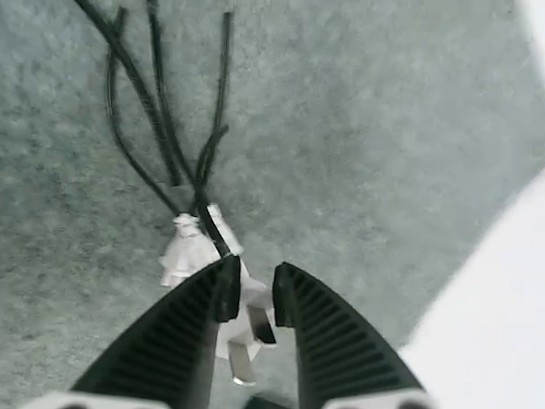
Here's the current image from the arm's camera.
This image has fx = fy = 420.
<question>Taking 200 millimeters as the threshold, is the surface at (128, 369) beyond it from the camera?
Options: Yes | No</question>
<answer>No</answer>
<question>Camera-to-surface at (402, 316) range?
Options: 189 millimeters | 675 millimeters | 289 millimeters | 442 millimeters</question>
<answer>442 millimeters</answer>
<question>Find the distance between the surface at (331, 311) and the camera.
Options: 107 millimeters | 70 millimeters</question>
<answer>107 millimeters</answer>
